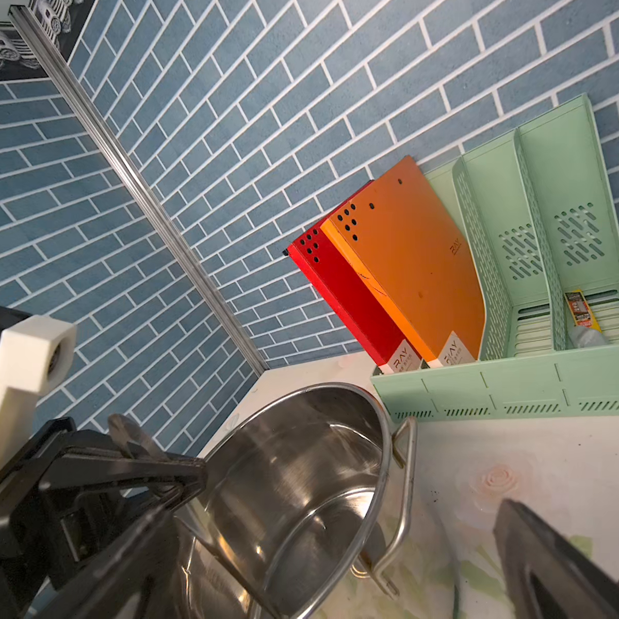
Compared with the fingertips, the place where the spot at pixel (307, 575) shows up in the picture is lower.
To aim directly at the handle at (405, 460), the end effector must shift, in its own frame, down.
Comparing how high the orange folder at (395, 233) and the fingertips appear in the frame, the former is higher.
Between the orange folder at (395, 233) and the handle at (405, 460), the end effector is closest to the handle.
